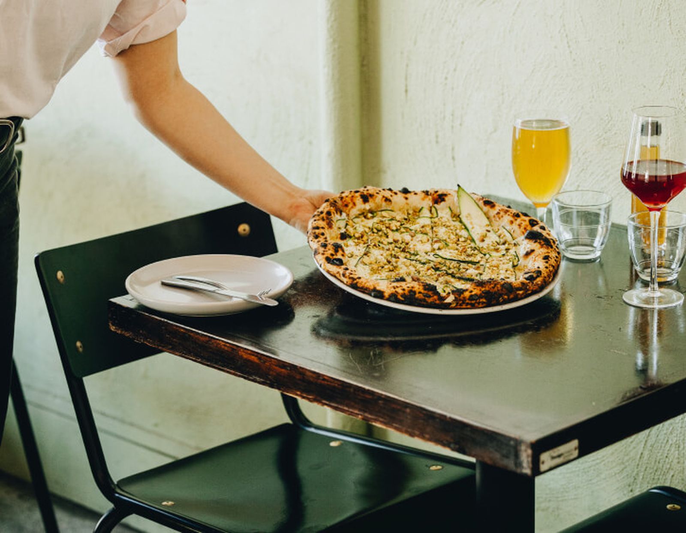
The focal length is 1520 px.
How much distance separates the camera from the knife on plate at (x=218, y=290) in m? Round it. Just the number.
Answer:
1.8
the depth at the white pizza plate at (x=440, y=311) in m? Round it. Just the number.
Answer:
1.7
